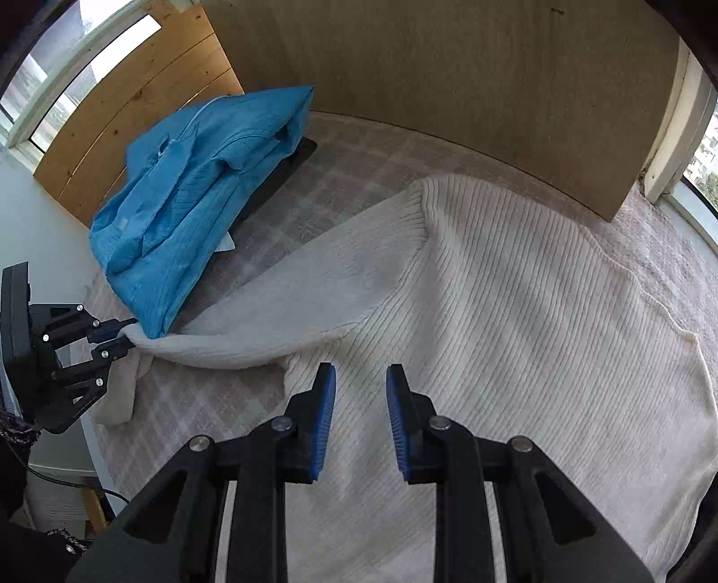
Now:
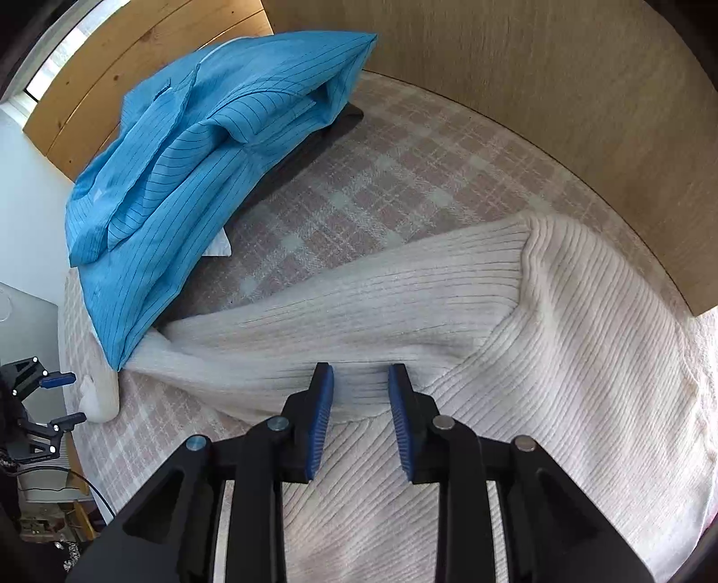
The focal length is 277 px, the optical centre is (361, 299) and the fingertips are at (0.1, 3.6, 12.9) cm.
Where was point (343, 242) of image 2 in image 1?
[310, 227]
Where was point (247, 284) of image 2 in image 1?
[247, 268]
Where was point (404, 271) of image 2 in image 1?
[351, 235]
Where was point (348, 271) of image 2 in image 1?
[314, 244]
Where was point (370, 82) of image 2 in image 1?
[316, 119]
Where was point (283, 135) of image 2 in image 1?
[262, 164]
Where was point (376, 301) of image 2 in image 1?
[335, 257]
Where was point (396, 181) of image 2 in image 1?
[342, 183]
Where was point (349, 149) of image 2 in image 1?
[308, 169]
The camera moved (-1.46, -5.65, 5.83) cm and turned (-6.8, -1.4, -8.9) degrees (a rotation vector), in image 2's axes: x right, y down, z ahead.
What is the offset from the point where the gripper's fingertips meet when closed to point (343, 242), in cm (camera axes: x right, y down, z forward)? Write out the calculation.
Same point in image 1: (310, 227)
Lens distortion: small
With the camera's turn undone = (310, 227) rotated by (6.8, 1.4, 8.9) degrees = (330, 184)
Shift in y = 184 - 242 = -58 px
Pixels from centre = 184 - 299 = -115 px
Depth = (focal length × move down - pixels from centre × move ahead) / shift = (277 × (-5.65) - (-115) × 5.83) / (-58) = (-1565.05 - (-670.45)) / (-58) = -894.6 / (-58) = 15.4 cm
Right of the camera = (x - centre x) × depth / focal length = (343 - 361) × 15.4 / 277 = -1.0 cm
Down from the camera = (y - centre y) × depth / focal length = (242 - 299) × 15.4 / 277 = -3.2 cm
Offset = (right, down, depth) - fingertips = (-1.0, -3.2, 15.4) - (0.1, 3.6, 12.9) = (-1.1, -6.8, 2.5) cm
Between the fingers? no
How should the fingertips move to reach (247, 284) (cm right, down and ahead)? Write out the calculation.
Same point in image 1: (247, 268)
Lens distortion: small
With the camera's turn undone = (247, 268) rotated by (6.8, 1.4, 8.9) degrees = (261, 218)
Shift in y = 218 - 284 = -66 px
Pixels from centre = 218 - 299 = -81 px
Depth = (focal length × move down - pixels from centre × move ahead) / shift = (277 × (-5.65) - (-81) × 5.83) / (-66) = (-1565.05 - (-472.23)) / (-66) = -1092.82 / (-66) = 16.6 cm
Right of the camera ≈ -7.3 cm
Down from the camera ≈ -1.0 cm
Offset = (right, down, depth) - fingertips = (-7.3, -1.0, 16.6) - (0.1, 3.6, 12.9) = (-7.4, -4.6, 3.7) cm
Between the fingers? no
